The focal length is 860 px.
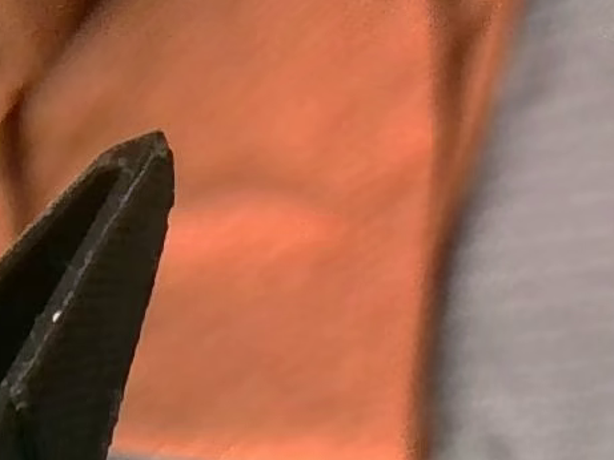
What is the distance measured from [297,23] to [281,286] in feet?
0.205

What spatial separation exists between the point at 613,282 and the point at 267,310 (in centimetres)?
8.3

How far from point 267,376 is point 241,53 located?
78 mm

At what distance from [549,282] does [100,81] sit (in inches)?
4.74

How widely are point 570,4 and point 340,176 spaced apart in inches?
2.55

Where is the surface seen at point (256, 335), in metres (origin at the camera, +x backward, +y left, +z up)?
(-0.215, 0.011, -0.025)

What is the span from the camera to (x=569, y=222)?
182mm

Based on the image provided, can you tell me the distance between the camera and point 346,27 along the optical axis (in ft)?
0.624

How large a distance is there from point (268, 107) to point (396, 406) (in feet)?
0.249

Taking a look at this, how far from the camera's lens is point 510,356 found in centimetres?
19.3

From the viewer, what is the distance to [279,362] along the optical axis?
21.2cm

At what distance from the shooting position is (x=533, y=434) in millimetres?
193

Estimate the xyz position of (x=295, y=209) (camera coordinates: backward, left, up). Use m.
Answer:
(-0.206, 0.002, 0.005)

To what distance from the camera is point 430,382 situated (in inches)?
8.03

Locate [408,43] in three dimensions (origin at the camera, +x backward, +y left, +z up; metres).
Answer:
(-0.187, -0.023, 0.041)

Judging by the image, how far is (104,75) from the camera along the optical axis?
220 mm

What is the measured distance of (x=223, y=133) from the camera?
0.687 ft

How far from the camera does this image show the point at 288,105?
20.1 centimetres
